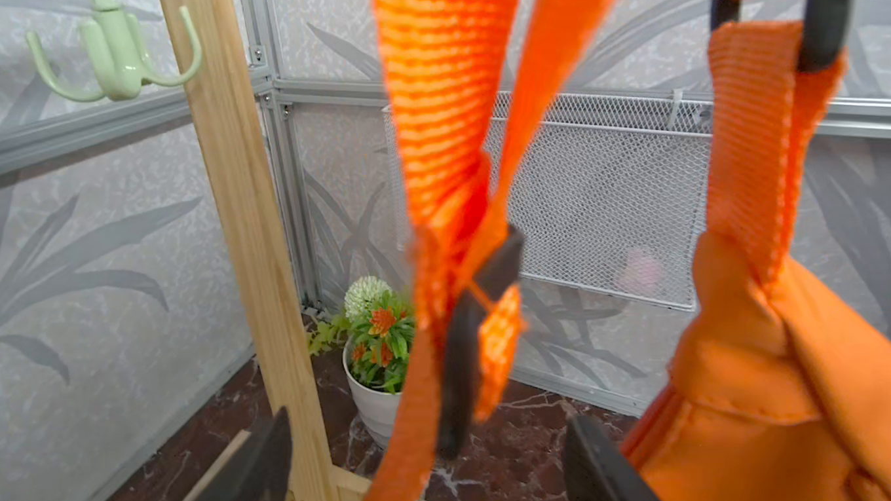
**Reading the camera's view from left to right, is the gripper reached after the green hook at pixel (113, 31)?**
yes

**To grab the green hook at pixel (113, 31) from the side while staying clear of the potted plant at pixel (384, 309), approach from its right or left side, camera's view?**
left

**In a left-right flipped copy of this image, is the gripper to the left or right of the potted plant at pixel (384, 309)?**
left

**Suppose the wrist-camera picture is spun 180 degrees. Of the green hook at pixel (113, 31) or the potted plant at pixel (384, 309), which ends up closer to the image's top?**
the potted plant

